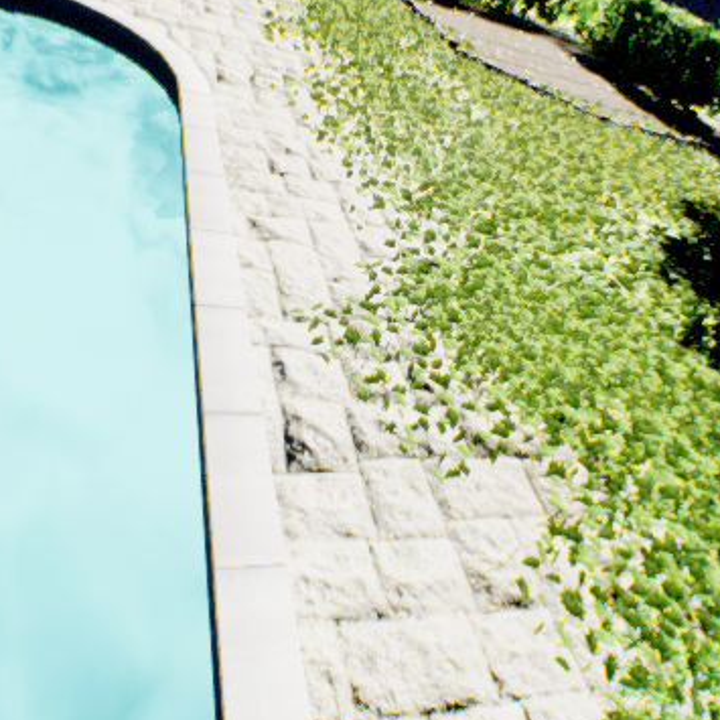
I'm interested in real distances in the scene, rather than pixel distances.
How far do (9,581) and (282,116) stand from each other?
475cm

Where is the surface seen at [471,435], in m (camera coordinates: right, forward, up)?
(0.67, 3.99, -0.41)

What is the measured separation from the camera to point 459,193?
6.45 metres

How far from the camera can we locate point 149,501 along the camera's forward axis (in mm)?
5615

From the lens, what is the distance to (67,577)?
5.47 meters

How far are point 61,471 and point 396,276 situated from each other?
3.55 meters

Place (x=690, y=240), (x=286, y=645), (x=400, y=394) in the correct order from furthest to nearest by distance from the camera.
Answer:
1. (x=690, y=240)
2. (x=400, y=394)
3. (x=286, y=645)

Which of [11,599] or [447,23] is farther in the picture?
[447,23]

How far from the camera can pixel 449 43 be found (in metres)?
11.4

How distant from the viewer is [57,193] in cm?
887

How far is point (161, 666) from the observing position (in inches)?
168

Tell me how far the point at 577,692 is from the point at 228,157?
455cm

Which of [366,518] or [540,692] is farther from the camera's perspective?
[366,518]

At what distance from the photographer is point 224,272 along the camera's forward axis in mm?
4276

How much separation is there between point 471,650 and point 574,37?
693 inches

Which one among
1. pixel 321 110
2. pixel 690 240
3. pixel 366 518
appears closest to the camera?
pixel 366 518

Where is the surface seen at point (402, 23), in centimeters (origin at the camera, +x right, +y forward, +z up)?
(83, 1151, 647)

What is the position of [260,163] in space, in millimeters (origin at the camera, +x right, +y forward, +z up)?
(-892, 5639, 1790)

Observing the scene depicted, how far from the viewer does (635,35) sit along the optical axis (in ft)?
46.3

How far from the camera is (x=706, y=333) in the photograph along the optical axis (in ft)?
19.4

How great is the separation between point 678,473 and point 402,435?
1899mm

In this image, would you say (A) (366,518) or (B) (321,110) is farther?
(B) (321,110)

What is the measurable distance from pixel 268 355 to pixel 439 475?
46.8 inches
